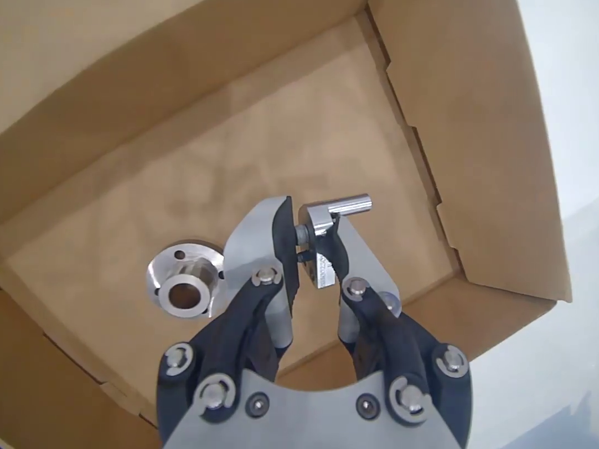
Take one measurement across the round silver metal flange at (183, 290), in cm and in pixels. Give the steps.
Real span: about 5.0 cm
Edges: (182, 318), (185, 242)
Span in the image = sqrt((185 - 182)^2 + (318 - 242)^2) = 76 px
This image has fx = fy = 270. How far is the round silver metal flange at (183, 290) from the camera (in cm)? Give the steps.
Depth = focal length * real span / span in the image = 270 * 5.0 / 76 = 17.8 cm
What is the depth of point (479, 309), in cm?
18.4
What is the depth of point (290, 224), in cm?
12.9
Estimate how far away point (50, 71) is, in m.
0.082
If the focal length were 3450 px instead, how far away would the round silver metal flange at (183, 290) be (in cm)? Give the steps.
Depth = focal length * real span / span in the image = 3450 * 5.0 / 76 = 227.0 cm
